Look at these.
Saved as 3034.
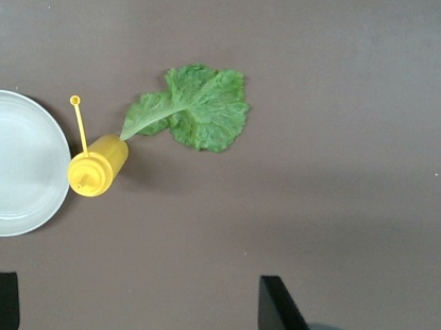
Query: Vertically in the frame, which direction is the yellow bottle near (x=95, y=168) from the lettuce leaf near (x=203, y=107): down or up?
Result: down
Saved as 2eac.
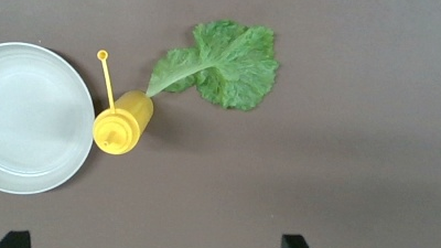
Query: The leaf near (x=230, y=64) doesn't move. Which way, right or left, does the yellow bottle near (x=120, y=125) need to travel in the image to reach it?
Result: right
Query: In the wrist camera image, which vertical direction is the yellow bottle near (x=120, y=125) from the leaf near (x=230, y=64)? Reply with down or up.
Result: down
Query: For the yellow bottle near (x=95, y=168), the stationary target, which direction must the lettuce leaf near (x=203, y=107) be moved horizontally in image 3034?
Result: left
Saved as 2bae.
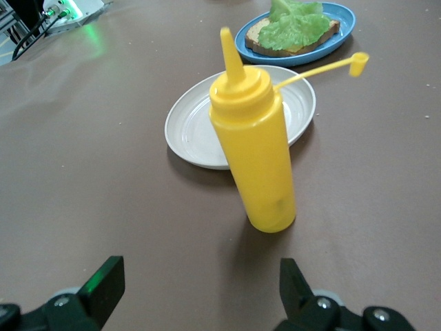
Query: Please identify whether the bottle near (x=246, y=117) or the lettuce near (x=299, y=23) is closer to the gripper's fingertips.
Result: bottle
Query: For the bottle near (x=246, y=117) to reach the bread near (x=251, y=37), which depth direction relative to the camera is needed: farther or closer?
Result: farther
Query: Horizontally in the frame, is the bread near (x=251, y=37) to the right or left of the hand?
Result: right
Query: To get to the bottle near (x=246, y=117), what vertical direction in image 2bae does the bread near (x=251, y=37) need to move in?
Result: down
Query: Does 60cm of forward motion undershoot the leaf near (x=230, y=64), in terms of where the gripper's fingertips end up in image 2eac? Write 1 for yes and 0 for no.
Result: 0
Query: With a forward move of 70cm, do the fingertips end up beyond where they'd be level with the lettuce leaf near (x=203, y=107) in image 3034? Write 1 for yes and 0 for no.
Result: 1
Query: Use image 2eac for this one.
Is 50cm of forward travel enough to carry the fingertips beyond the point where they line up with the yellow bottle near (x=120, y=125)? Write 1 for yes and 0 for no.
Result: 1
